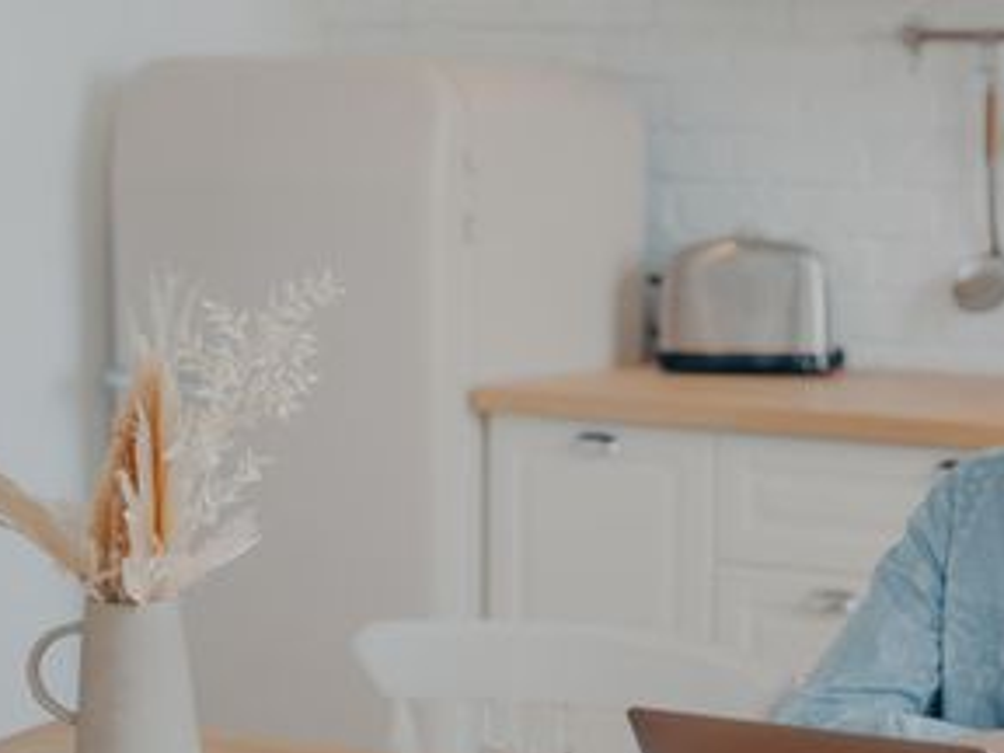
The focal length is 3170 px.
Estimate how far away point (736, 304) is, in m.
5.17
